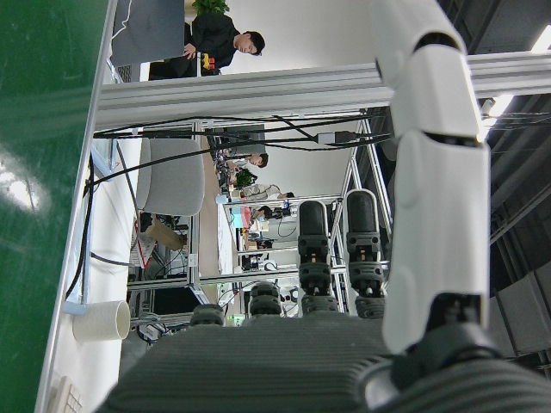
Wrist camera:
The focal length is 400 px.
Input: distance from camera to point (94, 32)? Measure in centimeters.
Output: It's roughly 40.2 centimeters from the lens.
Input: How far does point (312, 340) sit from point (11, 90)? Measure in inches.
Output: They're about 9.9 inches apart.
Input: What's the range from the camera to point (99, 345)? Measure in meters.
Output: Close to 0.971 meters.
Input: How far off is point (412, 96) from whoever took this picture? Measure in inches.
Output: Roughly 4.1 inches from the viewpoint.
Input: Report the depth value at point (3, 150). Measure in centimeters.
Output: 23.8 centimeters, roughly.
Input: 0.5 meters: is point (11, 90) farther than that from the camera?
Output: No
